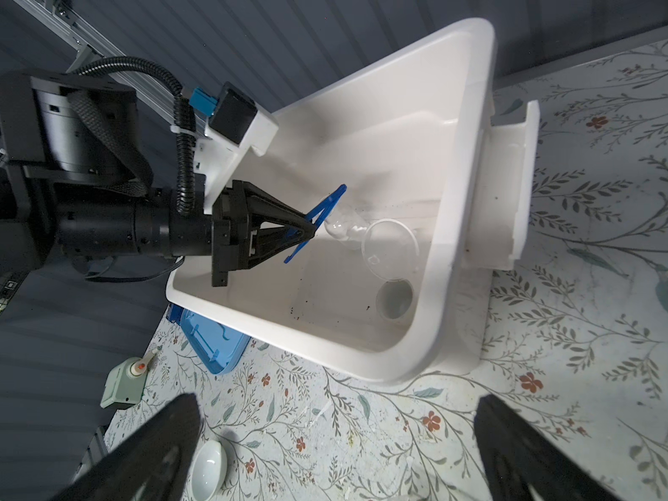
Q1. In relation to the white bin at (393,133), is the white bowl at (209,467) right or left in the image?
A1. Left

Q2. Hey, in this wrist-cam shot, is the white bowl at (209,467) down or up from the white bin at (393,133)?
A2. Down

